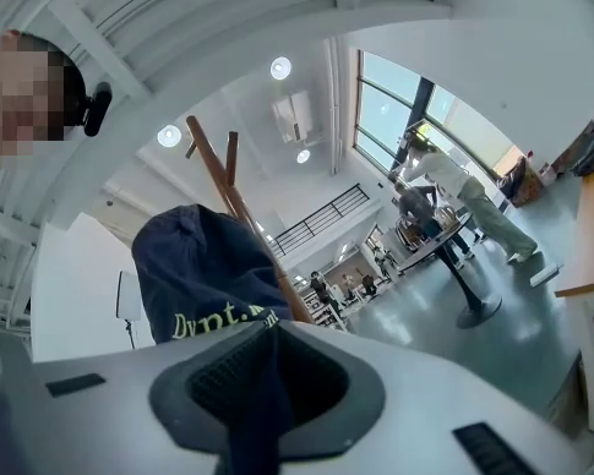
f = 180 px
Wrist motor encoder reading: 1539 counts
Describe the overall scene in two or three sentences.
This is a wide, distorted view of a bright, high-ceilinged indoor space with white walls, round ceiling lights and large windows. A navy item with yellow lettering hangs on a wooden stand close to the camera, above the pale gripper. Several people are farther back, some of them around a tall round table on the right.
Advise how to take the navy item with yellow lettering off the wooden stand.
Grip the fabric gently and lift it up clear of the peg before pulling it away, so the stand doesn't tip.
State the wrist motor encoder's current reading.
1539 counts
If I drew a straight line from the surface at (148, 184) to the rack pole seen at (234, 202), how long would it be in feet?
Best guess: 21 ft.
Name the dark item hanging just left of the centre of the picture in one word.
Cap
